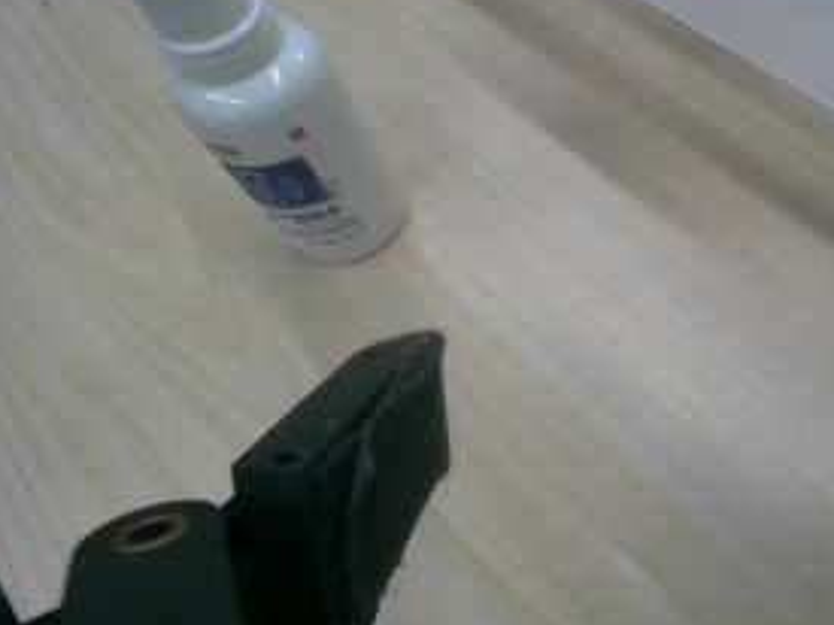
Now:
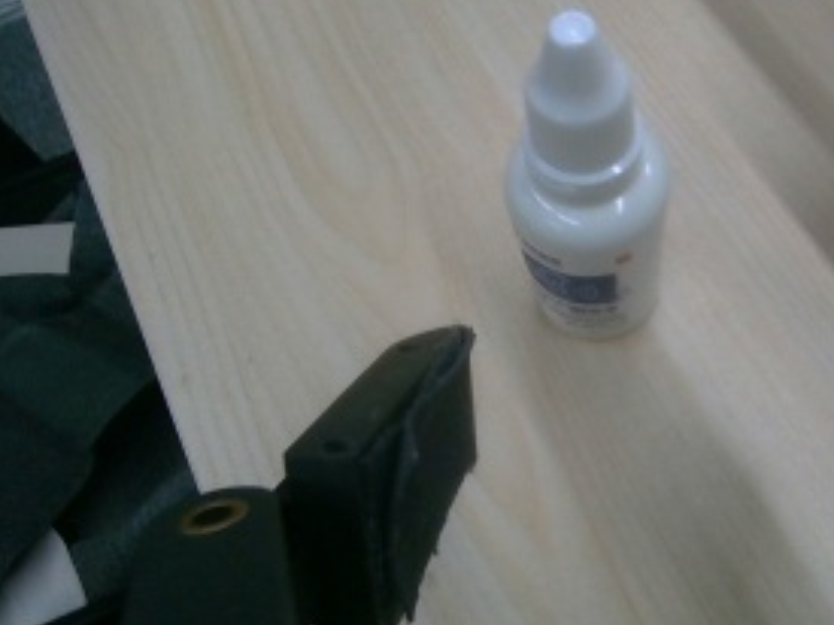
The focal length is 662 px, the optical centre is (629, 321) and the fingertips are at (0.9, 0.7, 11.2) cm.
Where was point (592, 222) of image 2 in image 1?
[252, 98]
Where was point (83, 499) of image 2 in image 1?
out of view
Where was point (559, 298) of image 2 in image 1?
[278, 209]
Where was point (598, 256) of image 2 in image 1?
[269, 134]
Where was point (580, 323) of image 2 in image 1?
[319, 238]
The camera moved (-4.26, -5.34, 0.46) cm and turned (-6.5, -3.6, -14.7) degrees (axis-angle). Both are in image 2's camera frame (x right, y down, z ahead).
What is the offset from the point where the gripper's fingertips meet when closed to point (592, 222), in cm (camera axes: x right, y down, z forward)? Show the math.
Same point in image 1: (252, 98)
Lens distortion: small
Without the rotation = (252, 98) rotated by (6.5, 3.6, 14.7) degrees = (366, -67)
Disparity in y = -67 − 222 = -289 px
Pixels from centre = -67 − 321 = -388 px
Depth = (focal length × move down − pixels from centre × move ahead) ÷ disparity = (662 × (-5.34) − (-388) × 0.46) ÷ (-289) = (-3535.08 − (-178.48)) ÷ (-289) = -3356.6 ÷ (-289) = 11.6 cm
Right of the camera = (x − centre x) × depth ÷ focal length = (592 − 629) × 11.6 ÷ 662 = -0.6 cm
Down from the camera = (y − centre y) × depth ÷ focal length = (222 − 321) × 11.6 ÷ 662 = -1.7 cm
Offset = (right, down, depth) − fingertips = (-0.6, -1.7, 11.6) − (0.9, 0.7, 11.2) = (-1.5, -2.4, 0.4) cm
Would closing now pinch that exact spot? no
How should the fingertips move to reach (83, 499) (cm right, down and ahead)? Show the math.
Same point in image 1: out of view, so can't triangulate
Depth ≈ 20.8 cm
Right of the camera ≈ -17.4 cm
Down from the camera ≈ 5.7 cm
Offset = (right, down, depth) − fingertips = (-17.4, 5.7, 20.8) − (0.9, 0.7, 11.2) = (-18.3, 5.0, 9.6) cm
Would closing now pinch that exact spot? no
